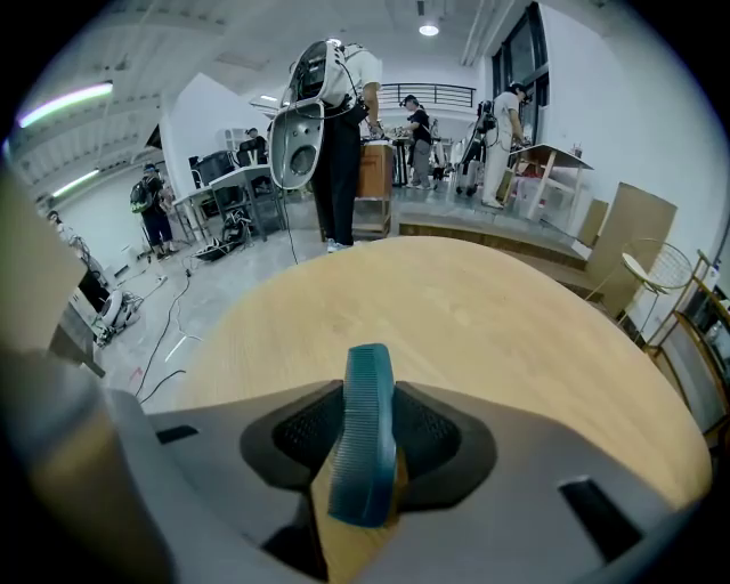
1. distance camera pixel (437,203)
1465 millimeters.
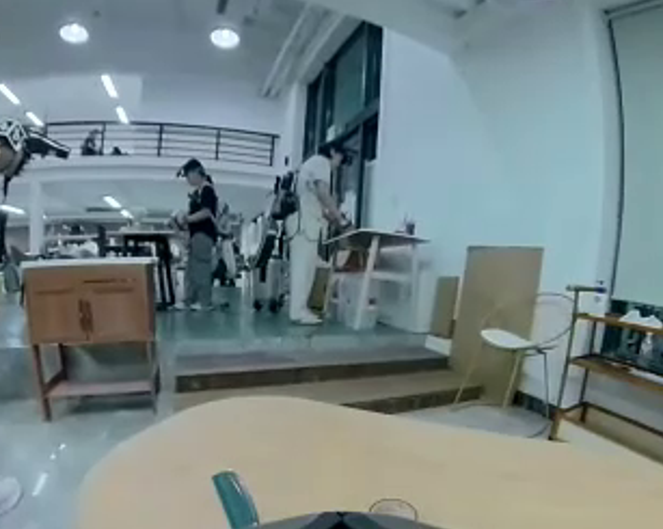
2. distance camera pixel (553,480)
361 millimeters.
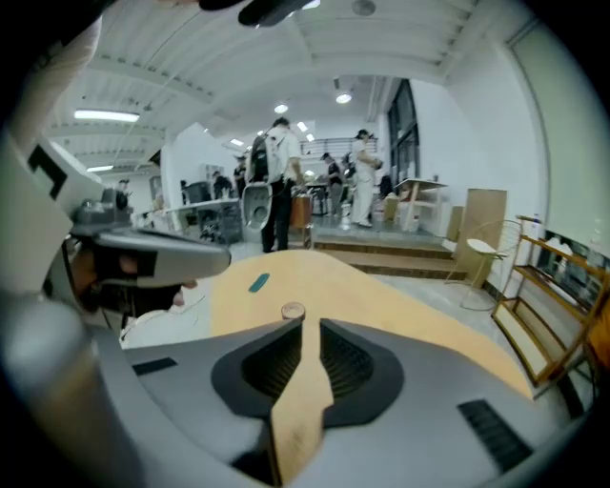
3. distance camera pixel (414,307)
319 millimeters.
